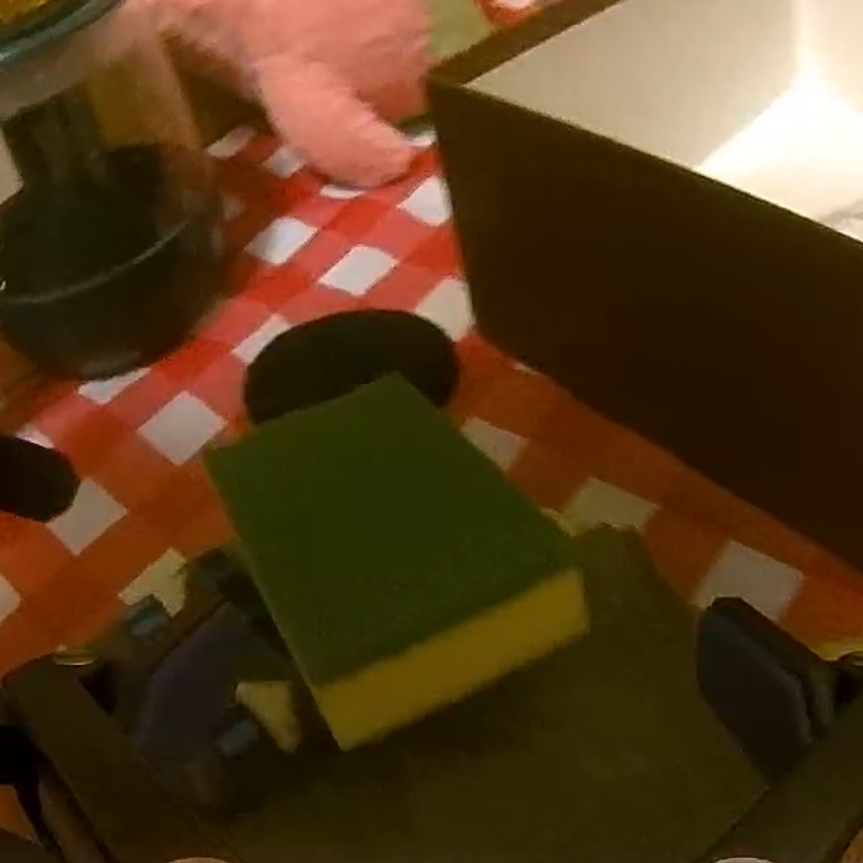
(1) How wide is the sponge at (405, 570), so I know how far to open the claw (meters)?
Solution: approximately 0.068 meters
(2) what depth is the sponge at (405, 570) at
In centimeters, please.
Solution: approximately 22.1 centimeters
